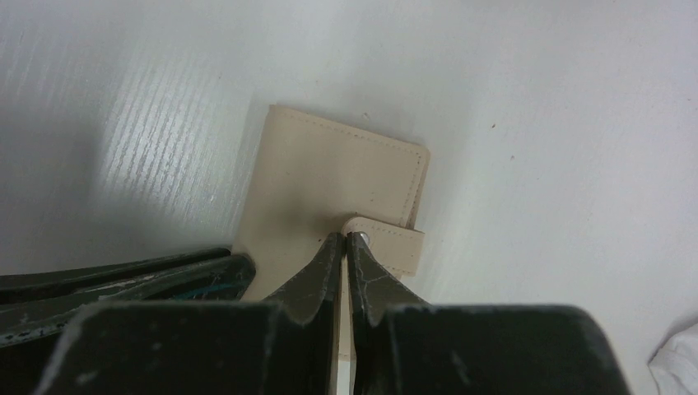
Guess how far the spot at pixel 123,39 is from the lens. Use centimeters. 13.8cm
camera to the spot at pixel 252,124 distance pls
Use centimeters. 15.5cm
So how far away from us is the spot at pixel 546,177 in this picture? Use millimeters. 197mm
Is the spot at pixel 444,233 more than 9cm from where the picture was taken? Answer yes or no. yes
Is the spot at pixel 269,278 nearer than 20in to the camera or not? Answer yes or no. yes
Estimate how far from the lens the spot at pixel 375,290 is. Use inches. 3.4in
